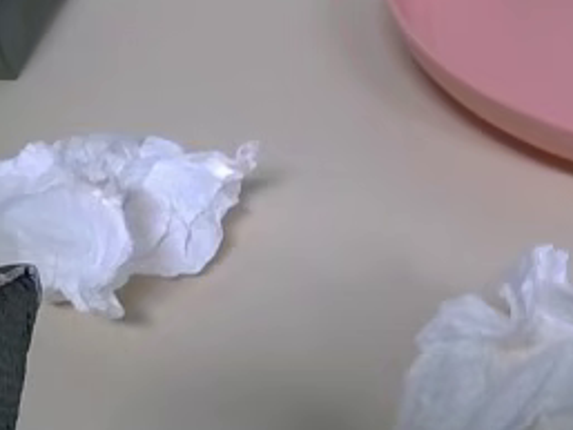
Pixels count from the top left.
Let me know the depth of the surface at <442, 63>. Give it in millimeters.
254 mm
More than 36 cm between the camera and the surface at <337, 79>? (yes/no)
no
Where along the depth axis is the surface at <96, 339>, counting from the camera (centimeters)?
21.3 cm
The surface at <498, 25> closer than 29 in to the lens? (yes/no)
yes
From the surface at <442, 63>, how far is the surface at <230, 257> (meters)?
0.084 m
